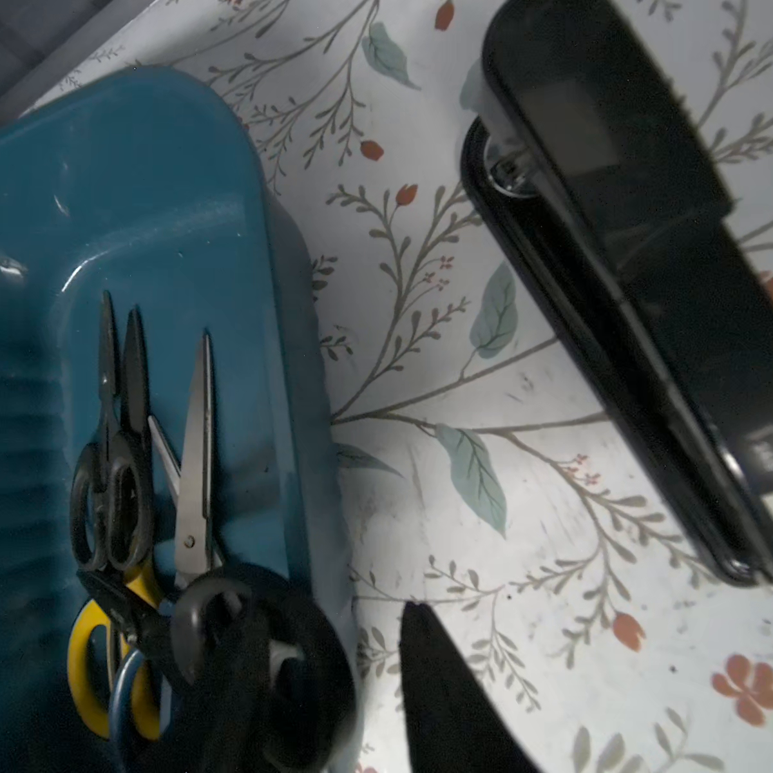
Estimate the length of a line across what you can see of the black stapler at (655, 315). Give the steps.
Physical size ≈ 5.1 cm
Opposite edges: (578, 361), (747, 263)
Size in the image = √((747 - 578)² + (361 - 263)²) = 195 px
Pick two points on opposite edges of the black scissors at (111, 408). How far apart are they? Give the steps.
Physical size ≈ 11.1 cm
Opposite edges: (111, 301), (111, 566)
Size in the image = 566 - 301 = 265 px
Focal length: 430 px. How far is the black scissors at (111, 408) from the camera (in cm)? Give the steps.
Depth = focal length · physical size / size in the image = 430 · 11.1 / 265 = 18.0 cm
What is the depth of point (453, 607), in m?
0.152
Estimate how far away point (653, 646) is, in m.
0.133
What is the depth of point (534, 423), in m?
0.146
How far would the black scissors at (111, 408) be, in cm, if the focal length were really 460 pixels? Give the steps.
Depth = focal length · physical size / size in the image = 460 · 11.1 / 265 = 19.3 cm
